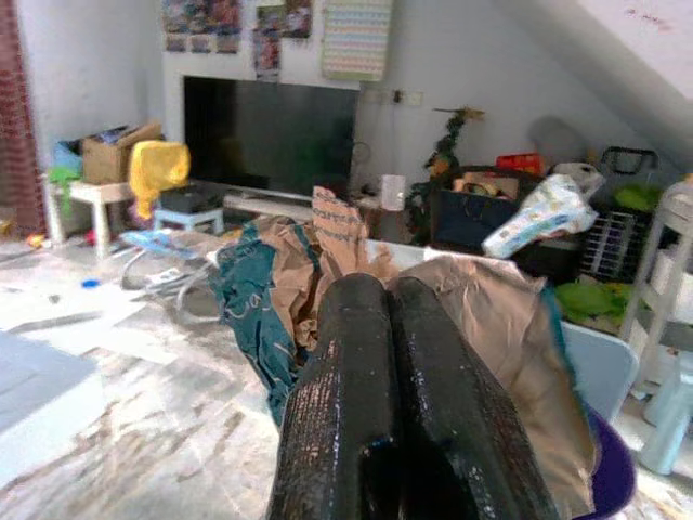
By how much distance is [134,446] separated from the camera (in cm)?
117.9

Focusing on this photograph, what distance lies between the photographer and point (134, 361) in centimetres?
152.1

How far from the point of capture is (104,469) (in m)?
1.105

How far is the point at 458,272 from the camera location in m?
0.120

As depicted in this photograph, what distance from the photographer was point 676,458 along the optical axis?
127.5cm

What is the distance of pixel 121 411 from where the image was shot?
1.296 m

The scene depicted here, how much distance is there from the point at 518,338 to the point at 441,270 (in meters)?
0.027

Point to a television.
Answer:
(272, 134)

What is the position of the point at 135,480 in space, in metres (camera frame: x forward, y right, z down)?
(1.085, -0.528, 0.544)

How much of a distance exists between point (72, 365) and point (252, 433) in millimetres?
1002

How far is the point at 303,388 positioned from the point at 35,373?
1.228ft

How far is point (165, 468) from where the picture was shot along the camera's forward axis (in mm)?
1128

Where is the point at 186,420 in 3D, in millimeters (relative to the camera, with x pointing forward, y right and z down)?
(1287, -477, 470)

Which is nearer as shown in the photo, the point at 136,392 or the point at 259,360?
the point at 259,360

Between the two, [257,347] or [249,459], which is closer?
[257,347]

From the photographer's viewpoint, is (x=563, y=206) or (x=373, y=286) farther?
(x=563, y=206)

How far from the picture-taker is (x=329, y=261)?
0.120 metres

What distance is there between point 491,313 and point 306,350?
1.86 inches
